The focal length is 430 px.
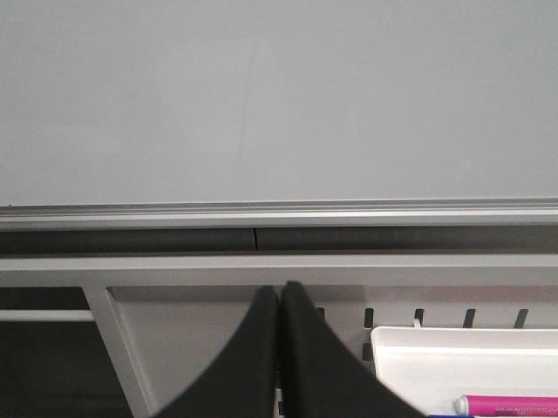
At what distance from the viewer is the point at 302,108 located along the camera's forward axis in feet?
0.868

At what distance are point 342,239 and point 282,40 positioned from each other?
0.150 m

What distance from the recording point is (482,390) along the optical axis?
0.322 m

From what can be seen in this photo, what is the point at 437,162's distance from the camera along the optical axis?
27.9 centimetres

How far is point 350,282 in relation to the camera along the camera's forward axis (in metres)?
0.334

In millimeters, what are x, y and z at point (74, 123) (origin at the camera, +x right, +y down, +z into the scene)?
(-134, -49, 277)

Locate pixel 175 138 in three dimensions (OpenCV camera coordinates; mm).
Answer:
(-70, -40, 279)

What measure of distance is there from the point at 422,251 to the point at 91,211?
0.246 m

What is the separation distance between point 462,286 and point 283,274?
0.461 ft

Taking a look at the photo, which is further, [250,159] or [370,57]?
[250,159]

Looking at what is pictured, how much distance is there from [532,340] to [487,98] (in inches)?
8.42

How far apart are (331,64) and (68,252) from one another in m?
0.254

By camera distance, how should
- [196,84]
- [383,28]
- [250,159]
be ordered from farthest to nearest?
1. [250,159]
2. [196,84]
3. [383,28]

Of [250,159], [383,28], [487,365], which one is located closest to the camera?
[383,28]

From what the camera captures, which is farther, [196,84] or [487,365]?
[487,365]

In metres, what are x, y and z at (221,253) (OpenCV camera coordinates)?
(-0.048, 0.043, 0.336)

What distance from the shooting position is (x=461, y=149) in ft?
0.895

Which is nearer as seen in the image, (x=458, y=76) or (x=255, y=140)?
(x=458, y=76)

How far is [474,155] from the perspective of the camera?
0.901 ft

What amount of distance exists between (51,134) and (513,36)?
0.287 m

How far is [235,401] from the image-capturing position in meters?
0.065

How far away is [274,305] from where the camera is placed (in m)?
0.098

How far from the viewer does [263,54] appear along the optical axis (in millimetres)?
249
